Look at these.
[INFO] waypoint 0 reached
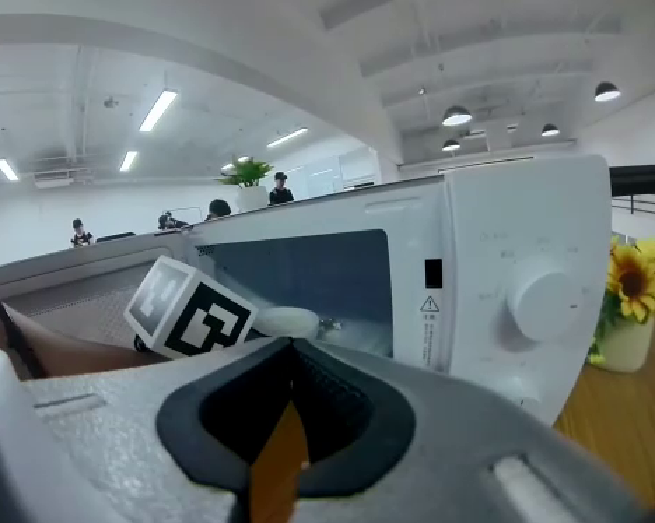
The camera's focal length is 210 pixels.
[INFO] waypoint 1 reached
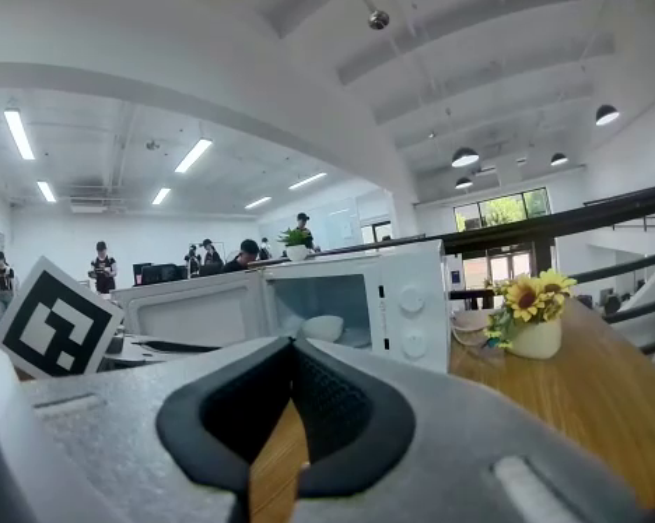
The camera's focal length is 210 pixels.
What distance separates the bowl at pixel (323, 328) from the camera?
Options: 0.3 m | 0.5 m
0.5 m
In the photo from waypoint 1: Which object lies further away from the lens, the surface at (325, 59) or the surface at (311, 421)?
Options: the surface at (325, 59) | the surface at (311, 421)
the surface at (325, 59)
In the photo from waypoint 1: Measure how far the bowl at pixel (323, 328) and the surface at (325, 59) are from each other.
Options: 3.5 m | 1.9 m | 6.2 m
3.5 m
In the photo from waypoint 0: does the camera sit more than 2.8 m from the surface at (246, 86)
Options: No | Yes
No
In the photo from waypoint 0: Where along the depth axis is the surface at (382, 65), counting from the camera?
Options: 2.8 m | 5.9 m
2.8 m
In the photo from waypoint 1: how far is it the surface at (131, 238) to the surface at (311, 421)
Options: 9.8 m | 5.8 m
5.8 m
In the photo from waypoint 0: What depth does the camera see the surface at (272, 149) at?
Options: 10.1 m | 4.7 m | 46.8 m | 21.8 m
4.7 m
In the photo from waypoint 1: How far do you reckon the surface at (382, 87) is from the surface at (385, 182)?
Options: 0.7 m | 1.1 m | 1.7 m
1.7 m
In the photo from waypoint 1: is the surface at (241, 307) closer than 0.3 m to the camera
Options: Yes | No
No
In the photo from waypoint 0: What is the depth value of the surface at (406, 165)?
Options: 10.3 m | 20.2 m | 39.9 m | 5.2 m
5.2 m
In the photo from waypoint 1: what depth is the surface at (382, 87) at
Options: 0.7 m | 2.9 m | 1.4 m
2.9 m
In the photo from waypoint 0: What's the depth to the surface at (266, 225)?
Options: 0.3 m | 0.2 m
0.2 m
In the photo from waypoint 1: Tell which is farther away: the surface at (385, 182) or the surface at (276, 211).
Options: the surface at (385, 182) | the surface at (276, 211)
the surface at (276, 211)
